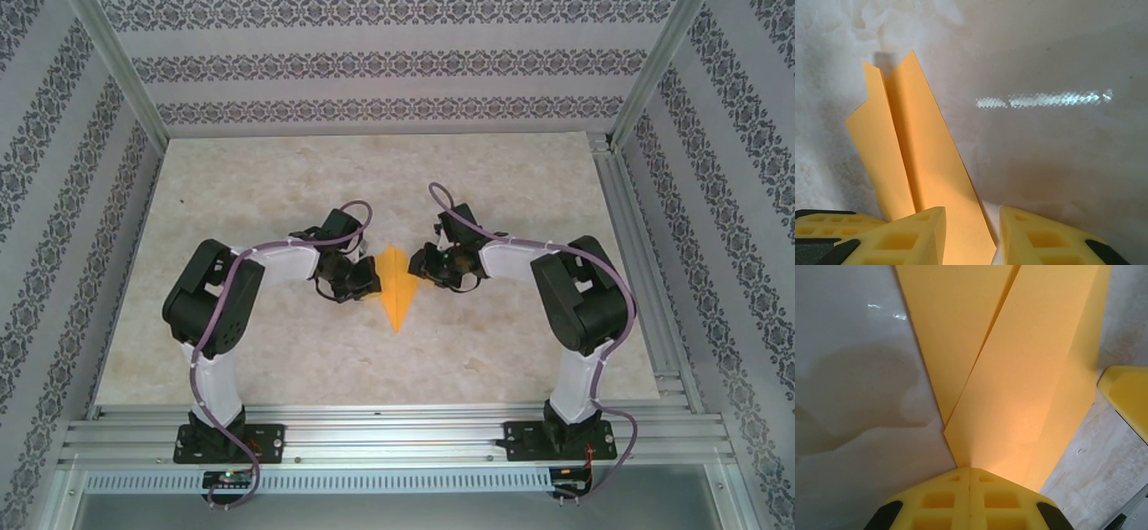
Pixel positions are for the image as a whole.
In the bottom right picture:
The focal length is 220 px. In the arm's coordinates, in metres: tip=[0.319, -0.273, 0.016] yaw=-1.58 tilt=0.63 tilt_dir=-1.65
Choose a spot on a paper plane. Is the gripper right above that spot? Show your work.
Paper plane: pixel (1015, 376)
Where the gripper would land: (966, 474)
Gap right in the image ≈ 0.023 m
Gap up in the image ≈ 0.042 m
Image right, in the arm's axes = (cos(yaw), sin(yaw)) = (cos(-1.58), sin(-1.58)) = (-0.009, -1.000)
Image up, in the arm's axes = (-sin(yaw), cos(yaw)) = (1.000, -0.009)
Move = gap right * image right + gap up * image up = 0.023 * (-0.009, -1.000) + 0.042 * (1.000, -0.009) = (0.042, -0.023) m
New position = tip + move = (0.319, -0.273) + (0.042, -0.023) = (0.361, -0.296) m
Distance to move = sqrt(0.042^2 + (-0.023)^2) = 0.048 m
Lined up (within 0.02 m)? 0.048 >= 0.02, so no
